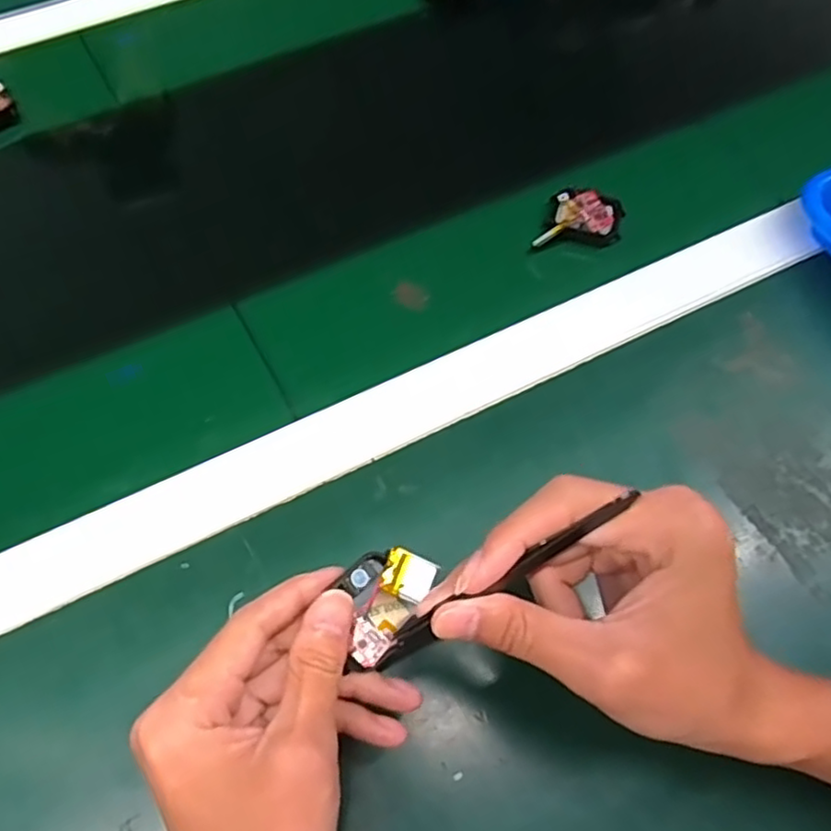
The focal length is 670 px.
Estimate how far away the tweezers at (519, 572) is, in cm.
25.0
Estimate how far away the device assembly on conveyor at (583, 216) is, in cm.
44.3
